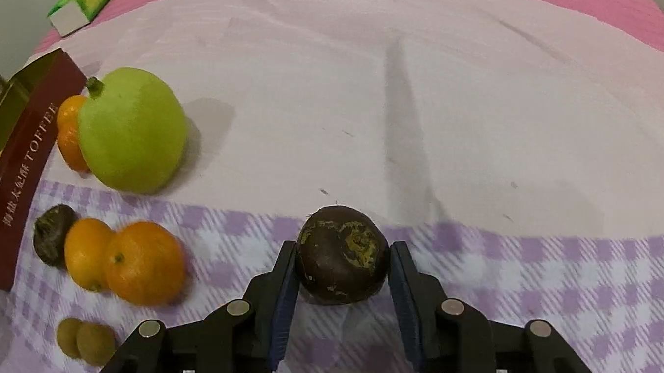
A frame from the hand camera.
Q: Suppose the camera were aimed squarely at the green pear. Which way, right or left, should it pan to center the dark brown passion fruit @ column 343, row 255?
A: right
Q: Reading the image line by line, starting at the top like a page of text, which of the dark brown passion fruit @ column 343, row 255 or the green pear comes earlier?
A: the green pear
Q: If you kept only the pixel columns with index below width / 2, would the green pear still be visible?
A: yes
